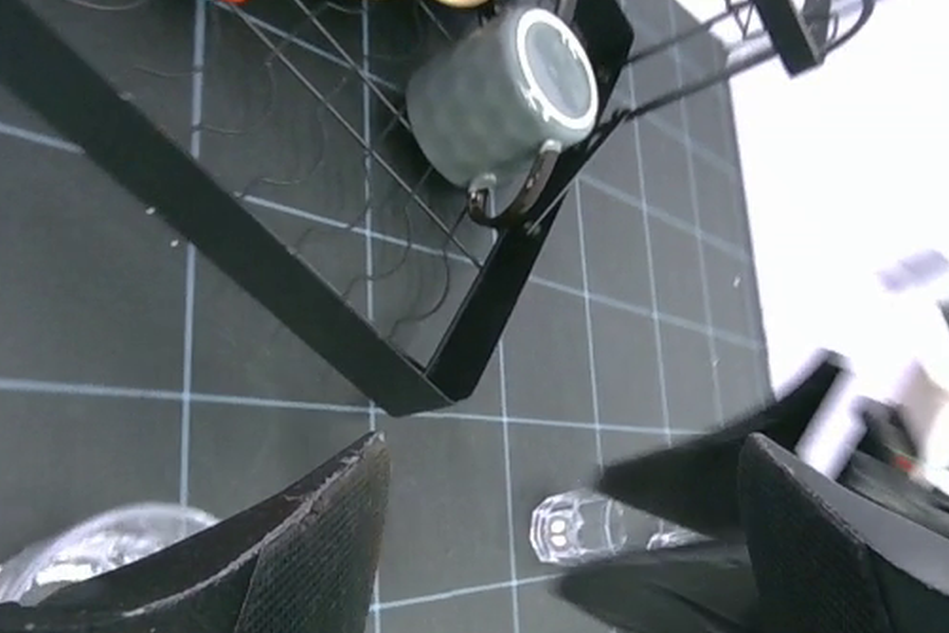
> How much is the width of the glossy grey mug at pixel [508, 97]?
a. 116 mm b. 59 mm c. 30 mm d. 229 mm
a. 116 mm
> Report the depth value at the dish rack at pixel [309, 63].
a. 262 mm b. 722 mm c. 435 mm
c. 435 mm
